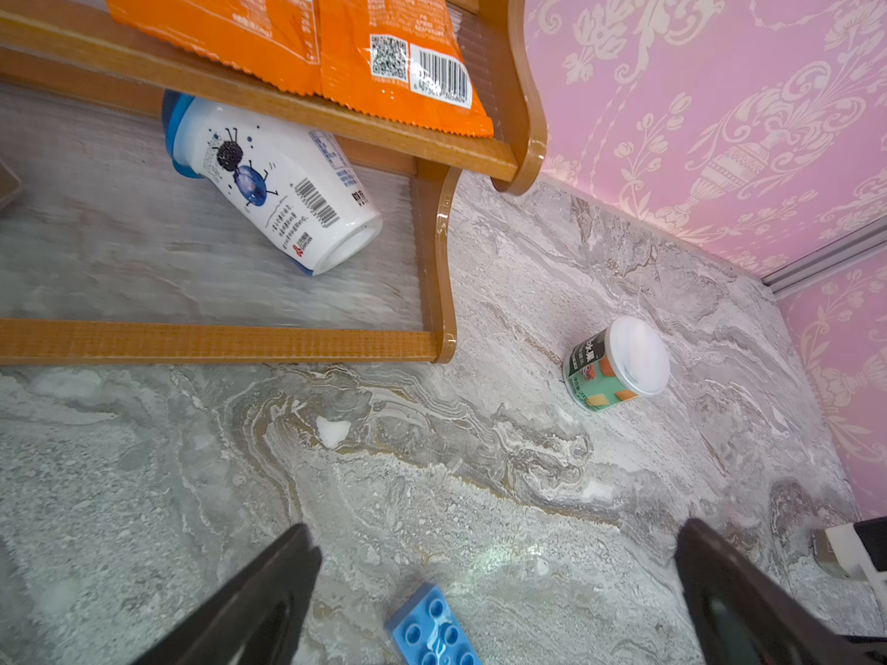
For the fingers to line up with the blue brick seen at (426,631), the hand should shift 0.040 metres to the left.
For the fingers to line up with the rack seen at (56,47), the hand should shift 0.131 metres to the left.
For the fingers to line up with the orange snack packet seen at (371,54), the hand should shift 0.052 metres to the left.
